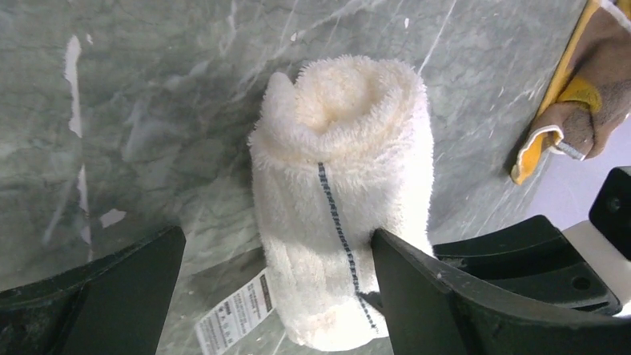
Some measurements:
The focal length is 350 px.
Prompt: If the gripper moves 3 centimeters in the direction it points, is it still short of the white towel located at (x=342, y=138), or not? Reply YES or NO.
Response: NO.

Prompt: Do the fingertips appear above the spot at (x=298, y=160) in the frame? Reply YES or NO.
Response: NO.

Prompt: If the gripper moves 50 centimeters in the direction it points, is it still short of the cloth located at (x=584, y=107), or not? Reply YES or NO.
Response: NO.

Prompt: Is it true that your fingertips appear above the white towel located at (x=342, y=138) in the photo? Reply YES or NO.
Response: NO.

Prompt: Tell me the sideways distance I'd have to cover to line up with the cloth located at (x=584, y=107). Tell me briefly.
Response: For the cloth located at (x=584, y=107): 32 centimeters right.

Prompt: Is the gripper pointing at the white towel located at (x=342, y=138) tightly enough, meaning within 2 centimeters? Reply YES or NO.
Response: NO.

